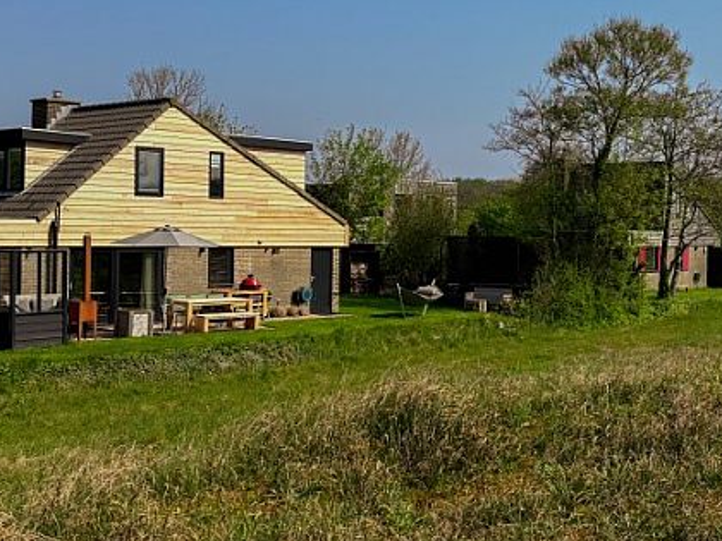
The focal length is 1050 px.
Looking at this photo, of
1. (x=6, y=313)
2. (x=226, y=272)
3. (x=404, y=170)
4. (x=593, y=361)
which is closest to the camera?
(x=593, y=361)

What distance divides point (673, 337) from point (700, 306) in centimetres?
1093

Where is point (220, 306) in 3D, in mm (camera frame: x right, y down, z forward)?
(-3469, 887, 26680)

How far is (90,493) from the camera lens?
6.52 m

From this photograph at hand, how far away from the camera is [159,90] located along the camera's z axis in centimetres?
5454

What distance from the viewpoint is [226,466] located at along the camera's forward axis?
25.3 ft

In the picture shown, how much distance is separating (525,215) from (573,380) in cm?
2597

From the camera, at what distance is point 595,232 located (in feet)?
110

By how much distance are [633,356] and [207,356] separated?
8222 mm

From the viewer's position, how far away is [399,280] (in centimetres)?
4011

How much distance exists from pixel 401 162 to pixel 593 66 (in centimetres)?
2780

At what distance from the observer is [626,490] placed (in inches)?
300

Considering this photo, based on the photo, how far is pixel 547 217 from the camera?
34.8 metres

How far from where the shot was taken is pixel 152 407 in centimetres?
1486

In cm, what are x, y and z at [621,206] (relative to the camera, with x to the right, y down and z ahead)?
(836, -203, 3321)

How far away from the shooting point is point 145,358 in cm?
1916

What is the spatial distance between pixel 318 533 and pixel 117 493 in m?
1.26

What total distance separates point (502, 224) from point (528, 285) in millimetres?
6769

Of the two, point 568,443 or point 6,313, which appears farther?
point 6,313

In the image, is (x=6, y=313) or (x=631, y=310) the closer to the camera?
(x=6, y=313)

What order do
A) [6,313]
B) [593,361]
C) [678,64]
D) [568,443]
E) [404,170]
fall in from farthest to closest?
1. [404,170]
2. [678,64]
3. [6,313]
4. [593,361]
5. [568,443]

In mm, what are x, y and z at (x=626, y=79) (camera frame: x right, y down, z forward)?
(8852, -6363, 34319)

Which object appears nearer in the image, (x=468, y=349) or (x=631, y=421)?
(x=631, y=421)
